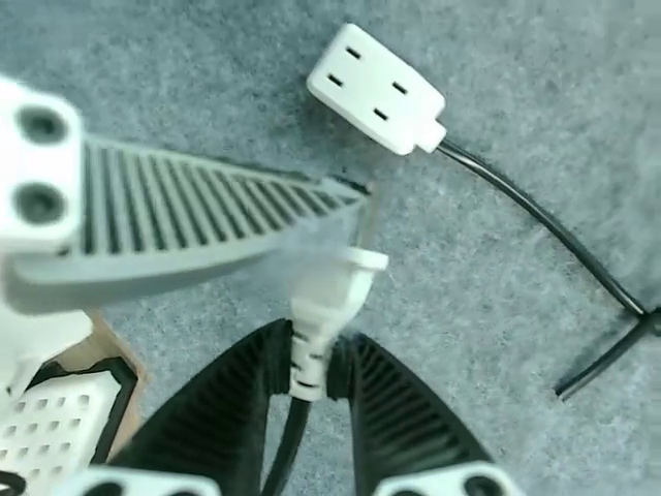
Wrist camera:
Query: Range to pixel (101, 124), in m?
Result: about 0.199 metres
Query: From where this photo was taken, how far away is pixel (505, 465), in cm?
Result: about 20.1 centimetres
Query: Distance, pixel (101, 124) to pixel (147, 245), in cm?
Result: about 16.1 centimetres
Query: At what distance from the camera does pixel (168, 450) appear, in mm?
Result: about 81 millimetres
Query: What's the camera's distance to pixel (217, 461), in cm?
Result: about 8.2 centimetres
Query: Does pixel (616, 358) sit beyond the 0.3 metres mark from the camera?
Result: nope
